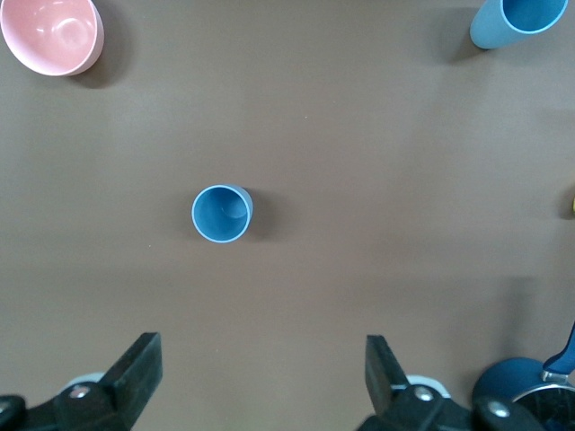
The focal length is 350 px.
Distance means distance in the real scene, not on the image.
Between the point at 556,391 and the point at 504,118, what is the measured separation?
43.0 centimetres

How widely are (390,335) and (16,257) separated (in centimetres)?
66.5

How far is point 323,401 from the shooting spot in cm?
62.8

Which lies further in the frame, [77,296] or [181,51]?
[77,296]

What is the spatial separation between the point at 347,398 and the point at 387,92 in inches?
20.84

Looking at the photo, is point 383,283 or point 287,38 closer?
point 287,38

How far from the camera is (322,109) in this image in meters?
0.539

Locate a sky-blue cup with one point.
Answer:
(522, 23)

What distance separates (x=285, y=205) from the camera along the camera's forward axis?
0.568 meters

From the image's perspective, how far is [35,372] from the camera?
639mm

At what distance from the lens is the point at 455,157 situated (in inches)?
21.45

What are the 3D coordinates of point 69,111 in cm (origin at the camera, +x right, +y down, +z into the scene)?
(-35.4, -16.9, 55.4)

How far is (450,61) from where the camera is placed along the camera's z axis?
0.521 metres

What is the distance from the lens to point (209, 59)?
0.532 meters

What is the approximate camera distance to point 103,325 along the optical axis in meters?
0.618

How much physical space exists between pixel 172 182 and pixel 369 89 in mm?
347

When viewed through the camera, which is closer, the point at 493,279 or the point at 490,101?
the point at 490,101

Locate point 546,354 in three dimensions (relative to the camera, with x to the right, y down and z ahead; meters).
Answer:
(0.446, 0.239, 0.598)
